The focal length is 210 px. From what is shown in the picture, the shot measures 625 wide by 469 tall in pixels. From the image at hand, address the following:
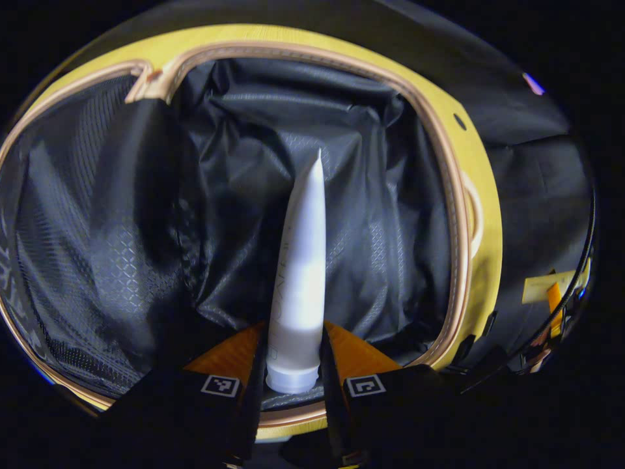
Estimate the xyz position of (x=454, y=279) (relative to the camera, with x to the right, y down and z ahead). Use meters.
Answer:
(0.120, 0.041, 0.139)

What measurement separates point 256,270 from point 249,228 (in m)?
0.032

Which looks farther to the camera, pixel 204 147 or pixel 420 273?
pixel 420 273

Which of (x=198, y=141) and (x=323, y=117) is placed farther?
(x=323, y=117)

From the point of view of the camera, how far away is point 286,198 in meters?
0.144

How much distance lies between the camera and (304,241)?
12.0cm

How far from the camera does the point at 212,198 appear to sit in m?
0.126

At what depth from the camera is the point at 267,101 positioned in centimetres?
13.8

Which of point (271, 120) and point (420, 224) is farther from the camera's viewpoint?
point (420, 224)

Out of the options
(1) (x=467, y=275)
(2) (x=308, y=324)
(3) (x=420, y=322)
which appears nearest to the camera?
(2) (x=308, y=324)

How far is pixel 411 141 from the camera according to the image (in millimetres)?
166

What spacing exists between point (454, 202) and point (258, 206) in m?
0.156

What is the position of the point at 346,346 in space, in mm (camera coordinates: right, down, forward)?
(20, 71, 99)

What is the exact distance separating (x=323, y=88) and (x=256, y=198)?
12.8 centimetres

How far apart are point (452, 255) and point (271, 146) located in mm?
176

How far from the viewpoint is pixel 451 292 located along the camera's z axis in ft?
0.459

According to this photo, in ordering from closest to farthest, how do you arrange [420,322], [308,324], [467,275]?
[308,324] → [467,275] → [420,322]

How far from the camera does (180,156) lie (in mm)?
101

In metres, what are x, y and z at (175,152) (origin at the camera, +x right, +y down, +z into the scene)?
(-0.079, -0.056, 0.092)

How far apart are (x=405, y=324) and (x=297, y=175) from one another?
0.185 meters

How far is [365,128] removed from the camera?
180mm

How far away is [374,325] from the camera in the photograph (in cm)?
16.7

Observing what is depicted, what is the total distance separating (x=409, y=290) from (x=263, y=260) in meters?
0.139
